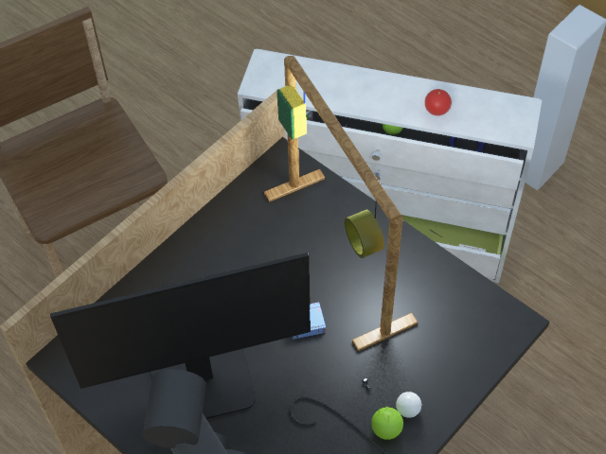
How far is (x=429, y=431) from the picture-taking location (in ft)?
7.963

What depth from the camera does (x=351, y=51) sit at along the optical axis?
4233 mm

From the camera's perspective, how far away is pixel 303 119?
2478 mm

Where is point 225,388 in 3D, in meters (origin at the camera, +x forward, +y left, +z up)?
(2.483, 0.175, -0.367)

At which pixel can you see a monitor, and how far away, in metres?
(191, 329), 2.271 metres

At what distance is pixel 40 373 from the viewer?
8.276ft

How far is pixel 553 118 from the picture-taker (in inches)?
139.02

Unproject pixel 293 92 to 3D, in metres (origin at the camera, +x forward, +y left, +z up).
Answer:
(2.457, 0.022, 0.303)

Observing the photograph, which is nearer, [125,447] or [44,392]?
[125,447]

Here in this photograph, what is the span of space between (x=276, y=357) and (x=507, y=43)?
216.6 centimetres

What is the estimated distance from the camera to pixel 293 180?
2764 millimetres

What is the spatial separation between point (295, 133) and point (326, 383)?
576 mm

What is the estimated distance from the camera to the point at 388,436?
2380 millimetres

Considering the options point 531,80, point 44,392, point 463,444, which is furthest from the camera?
point 531,80

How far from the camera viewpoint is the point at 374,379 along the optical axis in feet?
8.203

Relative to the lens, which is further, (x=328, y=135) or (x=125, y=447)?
(x=328, y=135)

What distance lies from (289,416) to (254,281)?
0.423 m

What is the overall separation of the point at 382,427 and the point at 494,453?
1048mm
